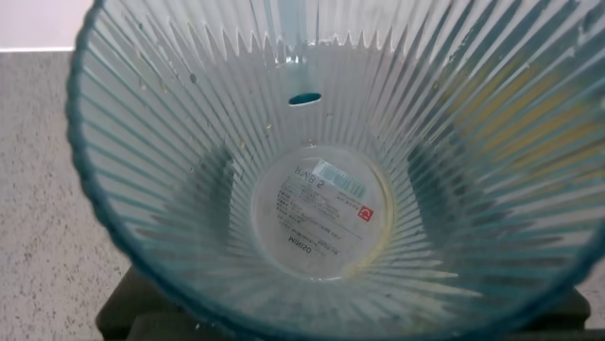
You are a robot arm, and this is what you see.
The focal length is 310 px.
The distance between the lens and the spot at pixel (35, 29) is 39.9 centimetres.
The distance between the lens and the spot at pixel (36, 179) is 34.2 centimetres.
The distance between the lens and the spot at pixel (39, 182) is 34.1 centimetres.
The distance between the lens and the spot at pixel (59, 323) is 27.7 centimetres.
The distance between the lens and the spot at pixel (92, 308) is 28.1 centimetres.
